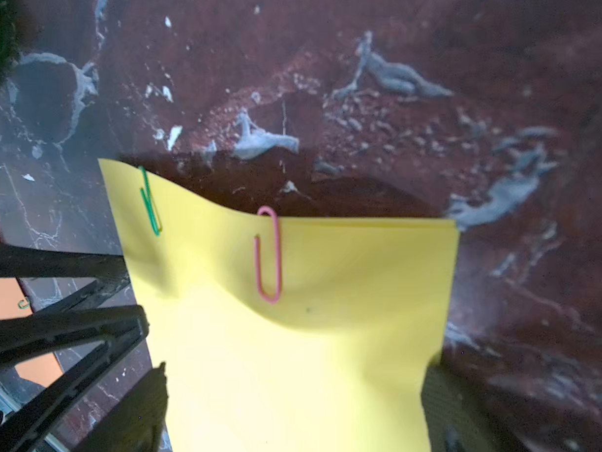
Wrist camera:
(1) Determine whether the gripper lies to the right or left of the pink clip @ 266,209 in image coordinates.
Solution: right
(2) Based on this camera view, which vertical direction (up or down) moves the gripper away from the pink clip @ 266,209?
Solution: down
